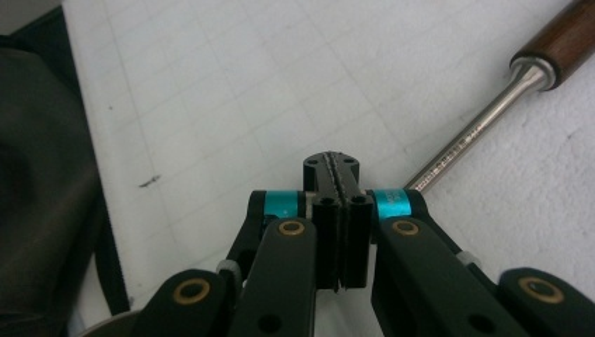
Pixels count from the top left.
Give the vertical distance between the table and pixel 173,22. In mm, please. Its height is 0 millimeters.
